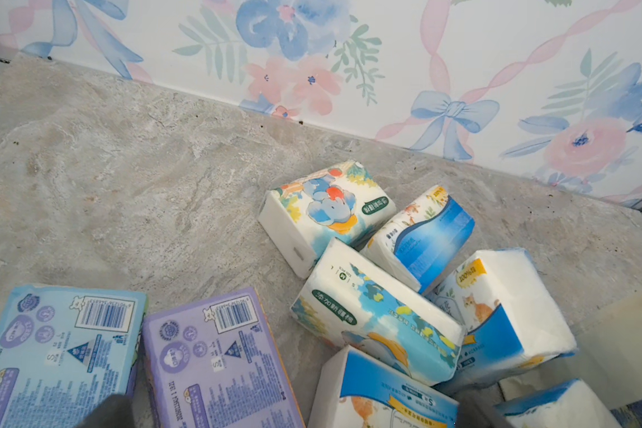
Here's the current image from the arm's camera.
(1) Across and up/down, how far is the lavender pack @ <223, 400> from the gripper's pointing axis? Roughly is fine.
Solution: left 53 mm, down 165 mm
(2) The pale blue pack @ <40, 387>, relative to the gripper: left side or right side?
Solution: left
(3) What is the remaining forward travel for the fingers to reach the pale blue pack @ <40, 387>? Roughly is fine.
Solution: approx. 106 mm
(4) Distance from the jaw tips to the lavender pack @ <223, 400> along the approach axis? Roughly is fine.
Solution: approx. 122 mm
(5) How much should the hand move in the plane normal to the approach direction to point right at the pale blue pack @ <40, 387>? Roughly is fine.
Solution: left 169 mm, down 131 mm
